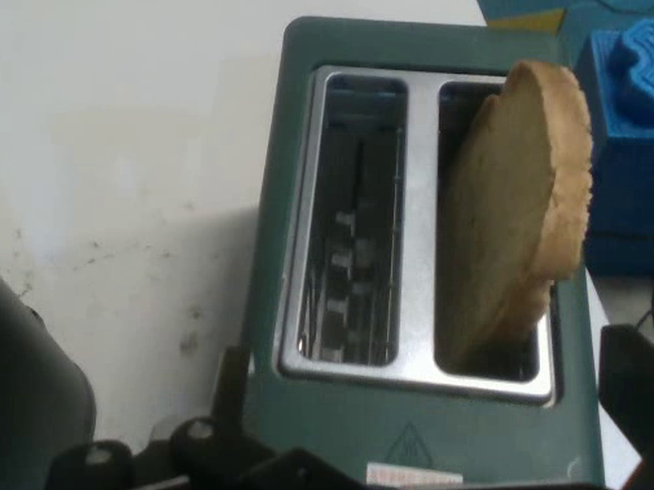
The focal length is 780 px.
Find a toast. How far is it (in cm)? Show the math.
Location: (522, 202)
Opposite edges: (499, 349), (531, 60)
Span in pixels = sqrt((531 - 499)**2 + (349 - 60)**2) = 291 px
True span ~ 10.6 cm
Depth = focal length * true span / span in pixels = 780 * 10.6 / 291 = 28.4 cm
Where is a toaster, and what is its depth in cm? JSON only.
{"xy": [295, 176], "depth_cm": 31.8}
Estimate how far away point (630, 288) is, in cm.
110.0
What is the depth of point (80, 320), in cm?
45.8
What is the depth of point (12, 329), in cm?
32.1
